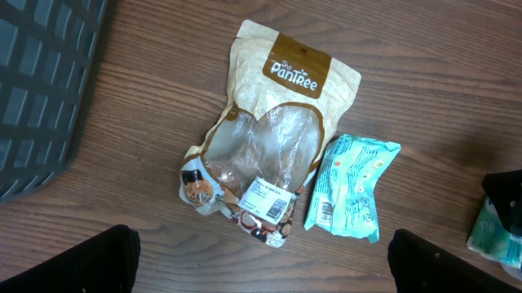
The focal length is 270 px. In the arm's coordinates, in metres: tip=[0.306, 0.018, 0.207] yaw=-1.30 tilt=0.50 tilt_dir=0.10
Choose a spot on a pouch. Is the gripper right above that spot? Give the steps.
Pouch: pixel (273, 139)
Going straight down, the gripper lands at: (244, 185)
Error right in the picture ≈ 0.029 m
Error up in the picture ≈ 0.050 m
Picture right, in the arm's axes = (cos(yaw), sin(yaw)) = (cos(-1.30), sin(-1.30)) = (0.267, -0.964)
Picture up, in the arm's axes = (-sin(yaw), cos(yaw)) = (0.964, 0.267)
Move = error right × picture right + error up × picture up = 0.029 × (0.267, -0.964) + 0.050 × (0.964, 0.267) = (0.056, -0.015) m
Goal = tip + move = (0.306, 0.018) + (0.056, -0.015) = (0.362, 0.003) m
Length of the move = √(0.056² + (-0.015)²) = 0.058 m
Lined up (within 0.02 m)? 0.058 ≥ 0.02, so no
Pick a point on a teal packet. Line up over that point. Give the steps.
Teal packet: pixel (351, 189)
Going straight down, the gripper lands at: (244, 185)
Error right in the picture ≈ 0.118 m
Error up in the picture ≈ -0.003 m
Picture right, in the arm's axes = (cos(yaw), sin(yaw)) = (cos(-1.30), sin(-1.30)) = (0.267, -0.964)
Picture up, in the arm's axes = (-sin(yaw), cos(yaw)) = (0.964, 0.267)
Move = error right × picture right + error up × picture up = 0.118 × (0.267, -0.964) + (-0.003) × (0.964, 0.267) = (0.029, -0.115) m
Goal = tip + move = (0.306, 0.018) + (0.029, -0.115) = (0.335, -0.097) m
Length of the move = √(0.029² + (-0.115)²) = 0.119 m
Lined up to begin with (within 0.02 m)? 0.119 ≥ 0.02, so no
